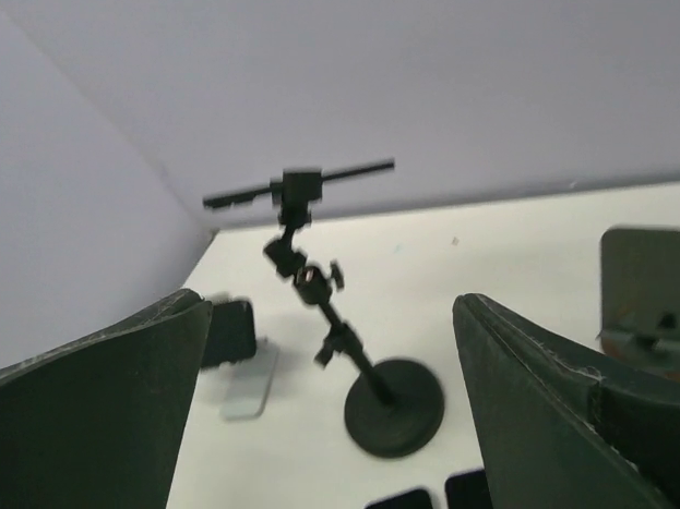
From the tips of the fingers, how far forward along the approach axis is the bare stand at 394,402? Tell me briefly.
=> Estimated 108 millimetres.
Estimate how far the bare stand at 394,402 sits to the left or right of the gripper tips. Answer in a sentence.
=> It's 61 millimetres to the right.
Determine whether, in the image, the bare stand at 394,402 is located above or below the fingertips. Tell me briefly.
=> The bare stand at 394,402 appears below the fingertips in the image.
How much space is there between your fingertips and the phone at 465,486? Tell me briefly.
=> 347 millimetres from the fingertips.
